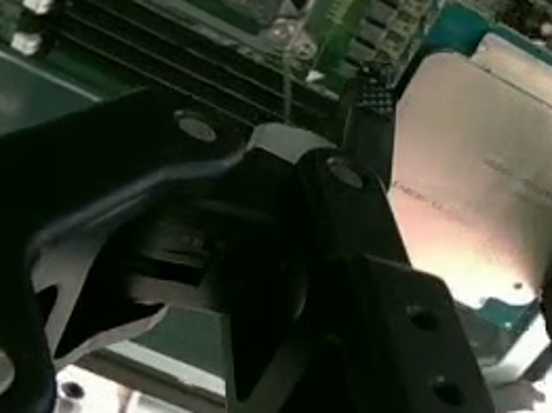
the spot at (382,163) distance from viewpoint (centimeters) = 13
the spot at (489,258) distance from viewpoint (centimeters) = 15
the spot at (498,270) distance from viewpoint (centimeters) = 15
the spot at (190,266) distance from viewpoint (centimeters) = 11
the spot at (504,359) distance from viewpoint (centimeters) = 27
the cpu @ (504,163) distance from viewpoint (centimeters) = 14
